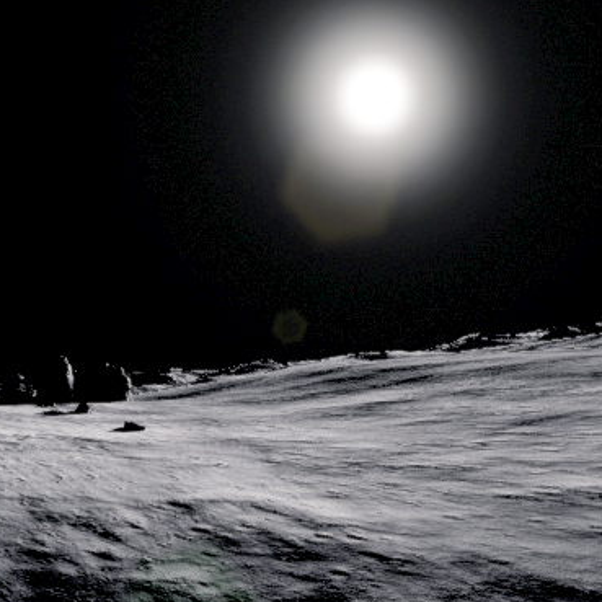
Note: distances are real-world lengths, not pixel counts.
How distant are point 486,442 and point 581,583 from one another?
1736 centimetres

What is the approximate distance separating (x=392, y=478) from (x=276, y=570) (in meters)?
10.1

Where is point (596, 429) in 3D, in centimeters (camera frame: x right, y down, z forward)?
(1635, 752, 2935)

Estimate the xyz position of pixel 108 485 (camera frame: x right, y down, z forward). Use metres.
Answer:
(-7.21, 6.98, 18.13)

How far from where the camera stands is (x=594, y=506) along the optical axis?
16537 millimetres

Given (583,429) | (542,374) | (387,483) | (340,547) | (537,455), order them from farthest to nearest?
1. (542,374)
2. (583,429)
3. (537,455)
4. (387,483)
5. (340,547)

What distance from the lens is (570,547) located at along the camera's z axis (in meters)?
13.5

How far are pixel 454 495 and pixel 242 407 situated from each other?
51.7 m

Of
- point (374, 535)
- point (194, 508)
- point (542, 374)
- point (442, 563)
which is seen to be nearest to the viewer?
point (442, 563)

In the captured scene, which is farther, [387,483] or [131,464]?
[131,464]

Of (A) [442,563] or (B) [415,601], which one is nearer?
(B) [415,601]

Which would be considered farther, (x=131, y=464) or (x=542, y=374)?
(x=542, y=374)

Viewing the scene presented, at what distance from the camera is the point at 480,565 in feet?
41.2

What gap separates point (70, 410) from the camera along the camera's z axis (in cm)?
5870

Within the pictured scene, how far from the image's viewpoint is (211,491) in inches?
718

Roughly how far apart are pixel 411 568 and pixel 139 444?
2049 centimetres

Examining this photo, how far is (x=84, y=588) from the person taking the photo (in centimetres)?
1070

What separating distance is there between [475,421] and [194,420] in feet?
92.2

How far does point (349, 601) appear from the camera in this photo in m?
10.7

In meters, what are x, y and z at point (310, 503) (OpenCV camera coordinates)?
(0.33, 7.26, 17.49)

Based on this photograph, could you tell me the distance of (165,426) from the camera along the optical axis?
4324 centimetres

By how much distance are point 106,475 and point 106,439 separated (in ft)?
39.5

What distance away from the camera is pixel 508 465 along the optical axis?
22580mm
